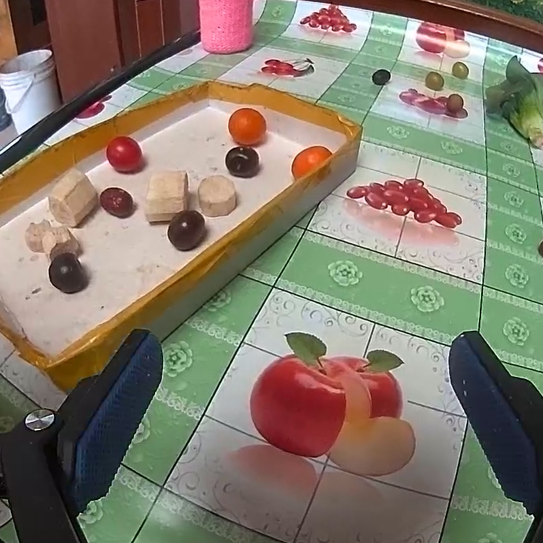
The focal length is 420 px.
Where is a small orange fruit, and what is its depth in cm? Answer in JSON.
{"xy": [318, 152], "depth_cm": 31.9}
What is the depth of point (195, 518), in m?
0.15
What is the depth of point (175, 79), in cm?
48.8
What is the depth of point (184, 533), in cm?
14.8
